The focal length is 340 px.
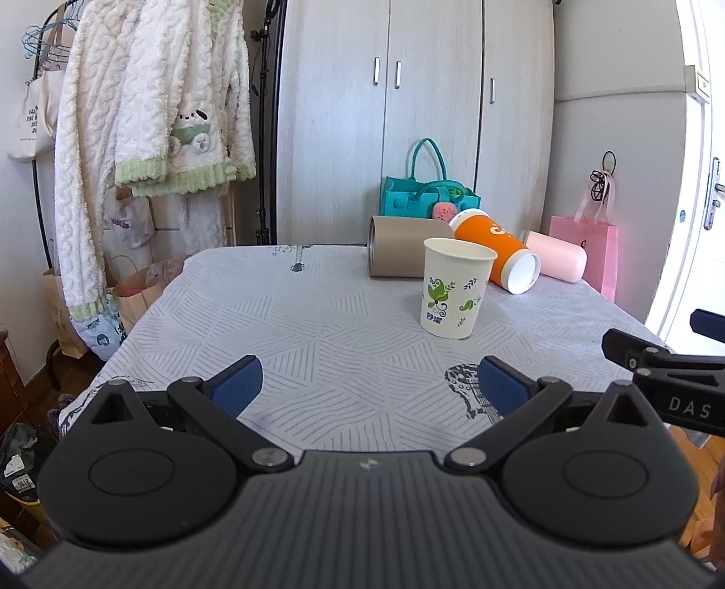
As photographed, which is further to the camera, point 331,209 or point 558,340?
point 331,209

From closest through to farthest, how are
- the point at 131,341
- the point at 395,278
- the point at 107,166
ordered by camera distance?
1. the point at 131,341
2. the point at 395,278
3. the point at 107,166

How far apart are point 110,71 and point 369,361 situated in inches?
37.75

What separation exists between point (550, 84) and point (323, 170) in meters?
0.975

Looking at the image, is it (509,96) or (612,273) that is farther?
(509,96)

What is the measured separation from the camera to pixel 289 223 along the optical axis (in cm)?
109.7

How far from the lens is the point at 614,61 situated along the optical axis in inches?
28.13

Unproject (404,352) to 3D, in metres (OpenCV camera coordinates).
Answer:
(0.032, 0.062, 0.281)

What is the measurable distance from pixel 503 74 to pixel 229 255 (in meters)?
1.147

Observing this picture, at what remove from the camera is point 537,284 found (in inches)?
17.68

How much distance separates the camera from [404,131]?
1044 millimetres

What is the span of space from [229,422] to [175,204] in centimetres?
107.8

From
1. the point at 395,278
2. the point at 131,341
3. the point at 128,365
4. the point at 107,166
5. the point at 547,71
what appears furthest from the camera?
the point at 547,71

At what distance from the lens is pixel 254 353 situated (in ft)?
0.858

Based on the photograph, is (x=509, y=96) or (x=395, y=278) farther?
(x=509, y=96)

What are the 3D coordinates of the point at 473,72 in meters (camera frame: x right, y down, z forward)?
(0.379, -0.733, 0.993)

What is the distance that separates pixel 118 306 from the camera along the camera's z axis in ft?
2.764

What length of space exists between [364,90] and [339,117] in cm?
12.3

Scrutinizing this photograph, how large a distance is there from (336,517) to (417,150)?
108.0 centimetres

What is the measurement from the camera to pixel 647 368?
114mm

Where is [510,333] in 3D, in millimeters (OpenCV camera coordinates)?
(144, 54, 315)

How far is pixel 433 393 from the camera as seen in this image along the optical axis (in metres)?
0.232

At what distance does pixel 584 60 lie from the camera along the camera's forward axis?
2.836 feet
